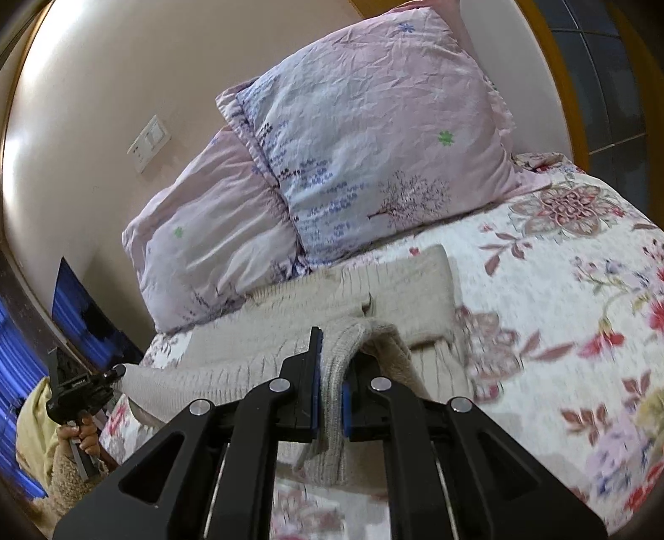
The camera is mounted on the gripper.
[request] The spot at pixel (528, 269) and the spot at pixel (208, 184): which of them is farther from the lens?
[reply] the spot at pixel (208, 184)
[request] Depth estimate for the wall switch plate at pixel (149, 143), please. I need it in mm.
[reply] 490 millimeters
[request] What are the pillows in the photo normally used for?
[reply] Supporting the head during rest
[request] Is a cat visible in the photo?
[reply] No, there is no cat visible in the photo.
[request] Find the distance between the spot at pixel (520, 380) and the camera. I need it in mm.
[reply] 151 millimeters
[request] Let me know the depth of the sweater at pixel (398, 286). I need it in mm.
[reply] 310 millimeters
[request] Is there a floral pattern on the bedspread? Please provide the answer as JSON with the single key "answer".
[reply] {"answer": "yes"}
